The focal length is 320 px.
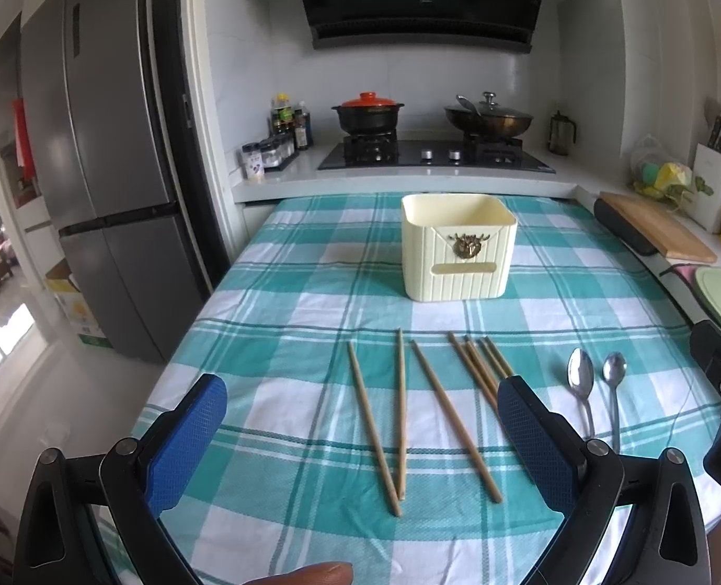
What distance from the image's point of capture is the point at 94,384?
1.27 meters

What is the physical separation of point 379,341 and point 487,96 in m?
0.98

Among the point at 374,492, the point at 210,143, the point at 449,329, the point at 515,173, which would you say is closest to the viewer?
the point at 374,492

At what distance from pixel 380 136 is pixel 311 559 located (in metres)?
1.12

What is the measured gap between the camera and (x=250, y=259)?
630 millimetres

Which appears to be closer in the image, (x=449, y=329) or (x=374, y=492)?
(x=374, y=492)

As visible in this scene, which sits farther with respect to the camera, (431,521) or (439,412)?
(439,412)

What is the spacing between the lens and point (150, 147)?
742mm

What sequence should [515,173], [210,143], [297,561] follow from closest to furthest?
1. [297,561]
2. [210,143]
3. [515,173]

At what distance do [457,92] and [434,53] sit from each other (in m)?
0.20

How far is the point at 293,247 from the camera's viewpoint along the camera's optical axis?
0.66 meters

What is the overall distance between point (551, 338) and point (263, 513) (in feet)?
1.37

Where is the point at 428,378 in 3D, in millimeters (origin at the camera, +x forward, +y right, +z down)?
(368, 80, 103)

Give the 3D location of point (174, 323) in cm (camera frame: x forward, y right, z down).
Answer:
(116.1, -75.7, 13.0)

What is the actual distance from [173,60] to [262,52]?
0.52 meters

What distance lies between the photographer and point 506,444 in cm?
28.3

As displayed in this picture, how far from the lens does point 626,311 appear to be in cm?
41.3

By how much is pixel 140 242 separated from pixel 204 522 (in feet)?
3.40

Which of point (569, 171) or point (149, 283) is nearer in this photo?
point (569, 171)

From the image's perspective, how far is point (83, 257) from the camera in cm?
103.4

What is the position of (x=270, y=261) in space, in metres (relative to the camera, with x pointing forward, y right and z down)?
(0.616, -0.178, -0.060)

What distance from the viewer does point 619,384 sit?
0.31 meters

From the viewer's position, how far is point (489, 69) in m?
1.05
